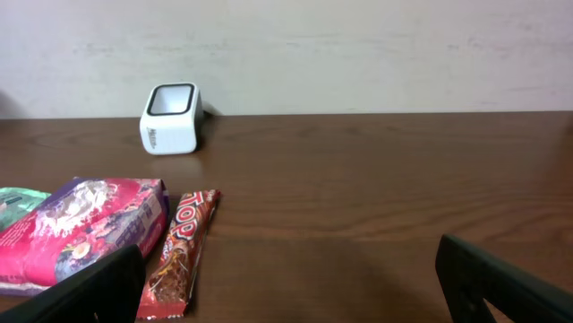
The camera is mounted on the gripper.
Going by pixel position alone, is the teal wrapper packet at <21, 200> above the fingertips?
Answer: Yep.
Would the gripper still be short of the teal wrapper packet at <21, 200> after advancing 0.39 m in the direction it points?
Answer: Nope
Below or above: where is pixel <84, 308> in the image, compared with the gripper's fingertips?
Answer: In the image, pixel <84, 308> is below the gripper's fingertips.
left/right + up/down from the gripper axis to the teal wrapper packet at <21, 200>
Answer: You'd move 30.3 cm to the left and 10.8 cm down.
